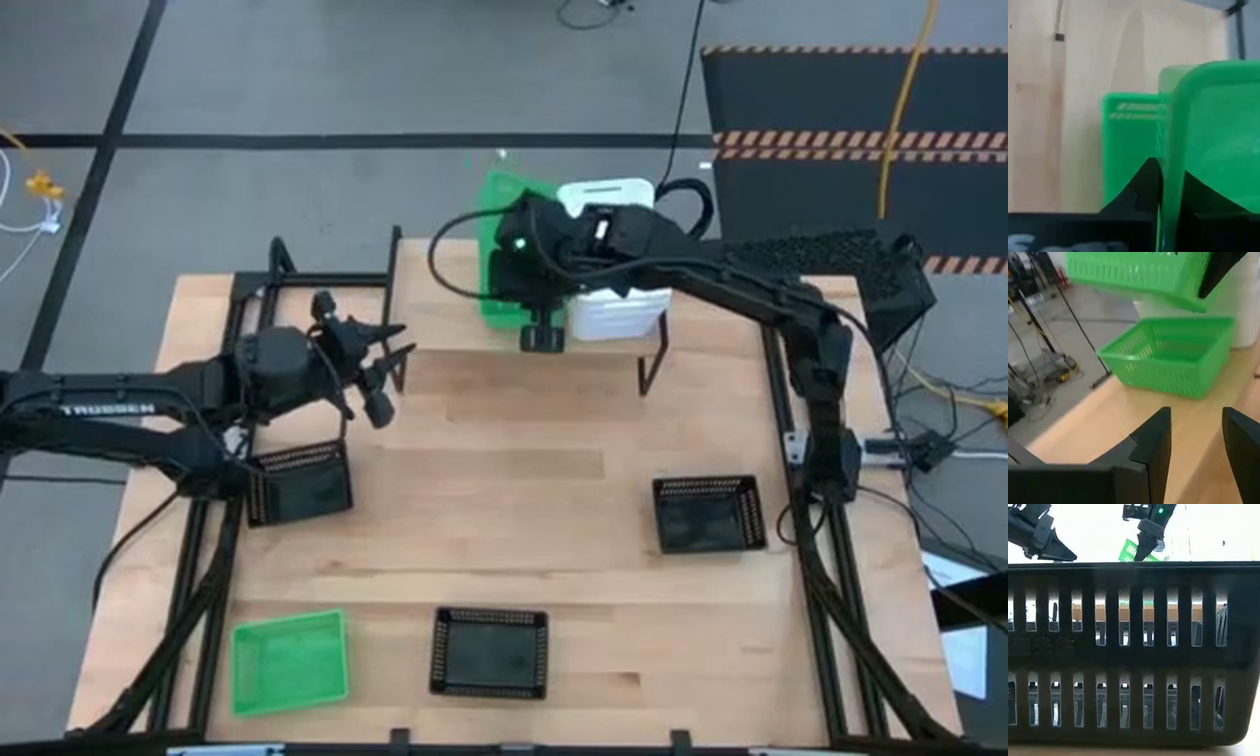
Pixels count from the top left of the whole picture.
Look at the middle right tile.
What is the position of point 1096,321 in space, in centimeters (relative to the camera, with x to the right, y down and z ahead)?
(-63.1, -99.9, 415.7)

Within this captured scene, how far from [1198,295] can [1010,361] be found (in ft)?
11.09

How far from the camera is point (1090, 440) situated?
0.853 feet

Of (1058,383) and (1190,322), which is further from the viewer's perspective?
(1058,383)

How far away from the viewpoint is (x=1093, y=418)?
290 millimetres

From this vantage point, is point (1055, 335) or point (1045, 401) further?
point (1055, 335)

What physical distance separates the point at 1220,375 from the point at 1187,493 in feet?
0.51

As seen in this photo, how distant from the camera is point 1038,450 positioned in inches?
10.79

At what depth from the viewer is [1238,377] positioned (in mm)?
262

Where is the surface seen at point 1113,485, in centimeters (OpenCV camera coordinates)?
(-0.3, 1.8, 3.9)

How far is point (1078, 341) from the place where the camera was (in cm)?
358.9

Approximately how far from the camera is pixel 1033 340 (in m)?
3.69

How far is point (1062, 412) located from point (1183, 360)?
78.00 inches

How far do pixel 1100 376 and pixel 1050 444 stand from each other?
2229 mm

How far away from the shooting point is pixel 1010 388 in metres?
2.44

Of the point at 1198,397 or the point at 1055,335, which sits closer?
the point at 1198,397

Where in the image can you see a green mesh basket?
(1136, 272)

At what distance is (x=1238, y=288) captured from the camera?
0.26m
